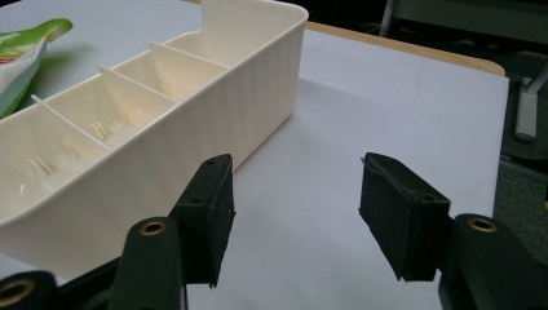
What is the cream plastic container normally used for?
It is normally used for storing small items and keeping them sorted.
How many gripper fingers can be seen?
There are two gripper fingers in view.
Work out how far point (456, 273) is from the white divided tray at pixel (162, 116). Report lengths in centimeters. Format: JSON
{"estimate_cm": 12.1}
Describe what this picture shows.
Two black gripper fingers are held open over a white-covered table, with a cream divided plastic container on the left and part of a green and white packet behind it.
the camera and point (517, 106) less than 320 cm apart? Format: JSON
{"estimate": true}
